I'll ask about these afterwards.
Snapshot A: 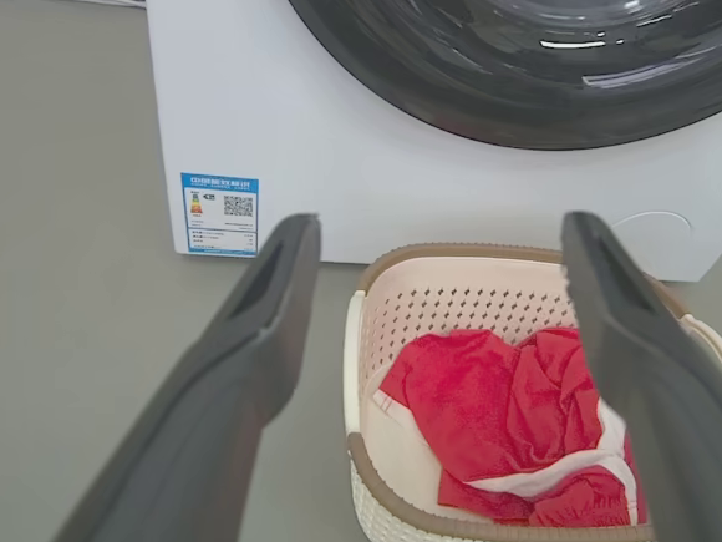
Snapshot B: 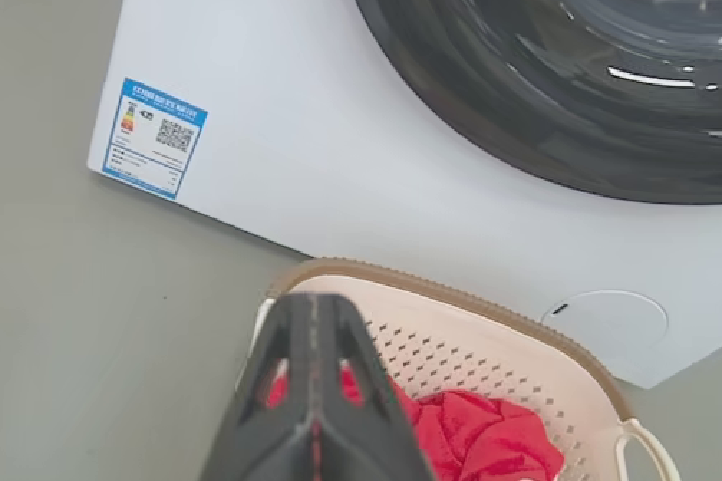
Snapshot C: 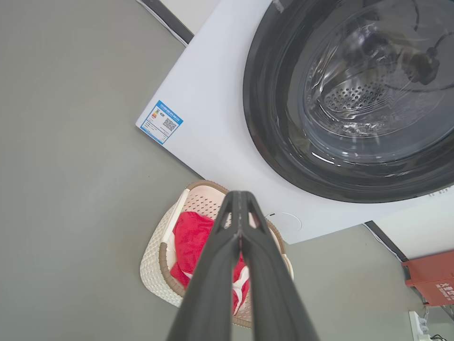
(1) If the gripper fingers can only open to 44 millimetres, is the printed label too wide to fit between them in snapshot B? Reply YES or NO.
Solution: YES
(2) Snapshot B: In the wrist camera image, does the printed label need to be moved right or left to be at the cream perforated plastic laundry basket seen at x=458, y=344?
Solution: right
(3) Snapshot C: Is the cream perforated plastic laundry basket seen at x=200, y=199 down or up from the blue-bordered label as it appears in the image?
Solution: down
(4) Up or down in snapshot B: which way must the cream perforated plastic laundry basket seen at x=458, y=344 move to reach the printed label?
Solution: up
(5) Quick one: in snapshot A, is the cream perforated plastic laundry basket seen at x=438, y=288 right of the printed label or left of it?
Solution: right
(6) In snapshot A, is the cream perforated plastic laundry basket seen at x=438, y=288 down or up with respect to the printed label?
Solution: down
